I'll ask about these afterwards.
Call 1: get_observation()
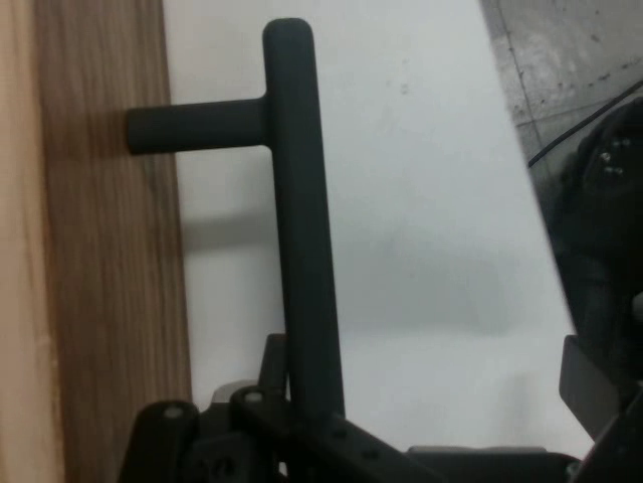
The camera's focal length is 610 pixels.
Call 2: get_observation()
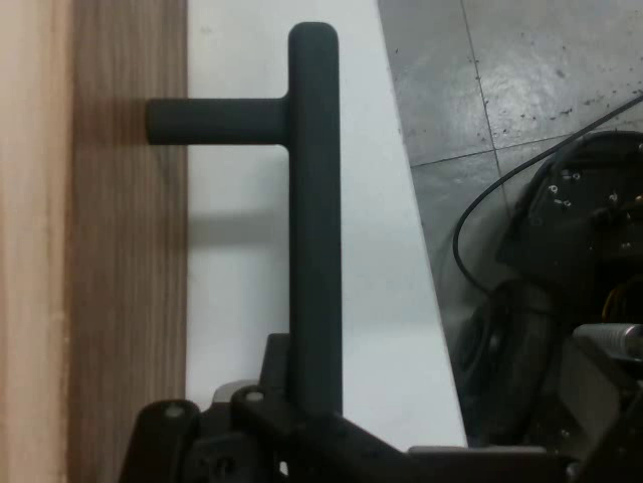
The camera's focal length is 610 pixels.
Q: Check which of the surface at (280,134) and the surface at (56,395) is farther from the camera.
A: the surface at (280,134)
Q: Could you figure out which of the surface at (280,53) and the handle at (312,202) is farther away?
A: the surface at (280,53)
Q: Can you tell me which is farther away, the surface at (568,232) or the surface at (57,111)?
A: the surface at (568,232)
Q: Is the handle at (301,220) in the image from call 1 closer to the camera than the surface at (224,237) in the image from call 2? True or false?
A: true
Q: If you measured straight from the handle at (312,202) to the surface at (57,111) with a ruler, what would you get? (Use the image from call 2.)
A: ~59 millimetres
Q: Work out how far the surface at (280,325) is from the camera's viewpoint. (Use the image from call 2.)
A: ~244 millimetres
